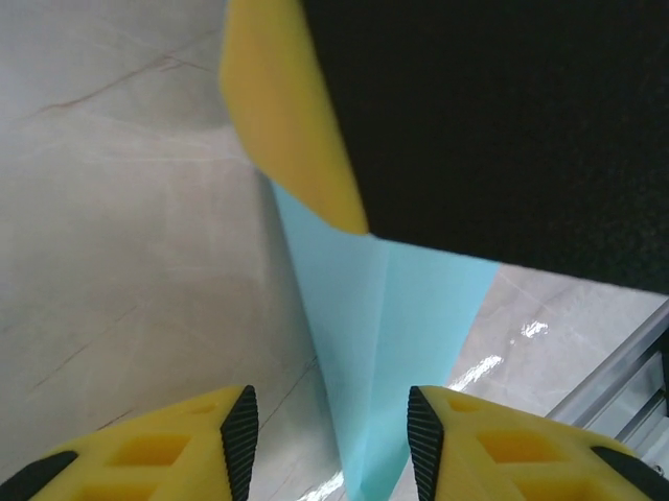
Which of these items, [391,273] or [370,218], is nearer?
[370,218]

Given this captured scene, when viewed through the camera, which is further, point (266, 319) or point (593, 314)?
point (593, 314)

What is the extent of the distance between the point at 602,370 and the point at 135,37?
219mm

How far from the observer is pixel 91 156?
8.0cm

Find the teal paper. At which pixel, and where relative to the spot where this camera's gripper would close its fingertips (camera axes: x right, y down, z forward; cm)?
(397, 313), offset (2.0, -1.7, 2.9)

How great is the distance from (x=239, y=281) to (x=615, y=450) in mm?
78

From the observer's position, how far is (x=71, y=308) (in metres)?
0.08

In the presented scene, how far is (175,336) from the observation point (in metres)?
0.09

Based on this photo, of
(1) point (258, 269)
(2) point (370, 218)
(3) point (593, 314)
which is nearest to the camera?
(2) point (370, 218)

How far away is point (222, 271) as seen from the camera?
0.313 ft

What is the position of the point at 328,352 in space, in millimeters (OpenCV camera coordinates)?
(0, 27, 111)

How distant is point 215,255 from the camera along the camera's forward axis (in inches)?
3.71

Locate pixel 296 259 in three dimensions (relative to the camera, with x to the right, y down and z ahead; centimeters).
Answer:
(-0.8, 0.2, 10.4)

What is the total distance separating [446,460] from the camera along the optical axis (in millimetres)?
67

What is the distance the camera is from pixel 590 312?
0.17 m

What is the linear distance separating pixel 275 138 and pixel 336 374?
75 mm

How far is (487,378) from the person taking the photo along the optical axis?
147 millimetres

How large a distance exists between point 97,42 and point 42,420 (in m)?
0.07
